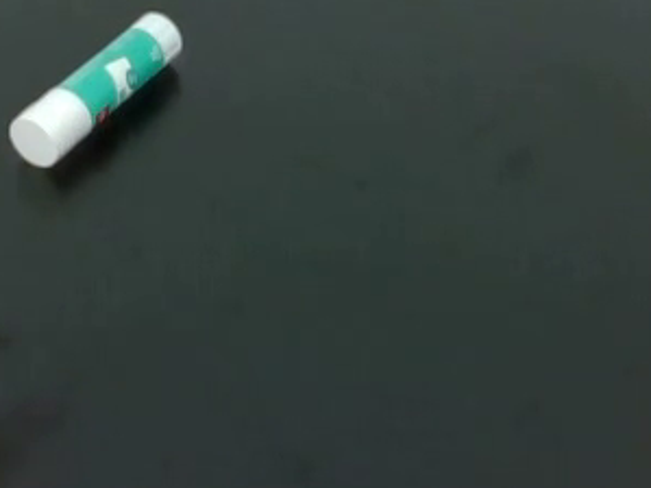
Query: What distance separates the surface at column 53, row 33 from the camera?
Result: around 46 centimeters
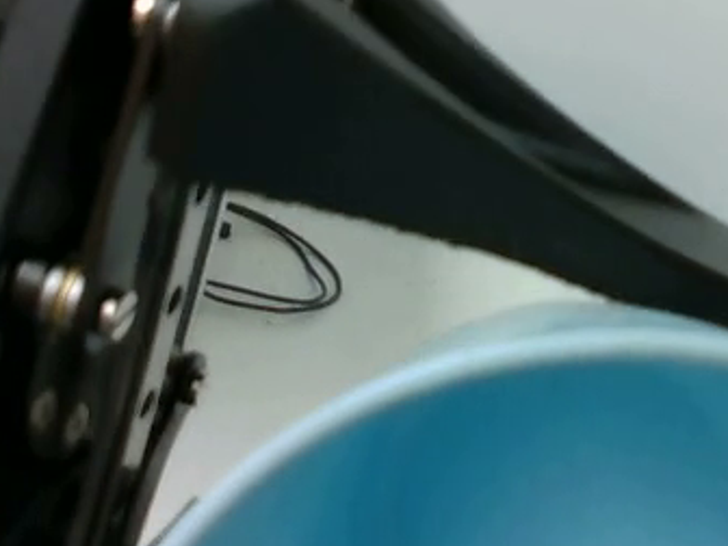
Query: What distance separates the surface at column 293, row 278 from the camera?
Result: around 87 centimeters
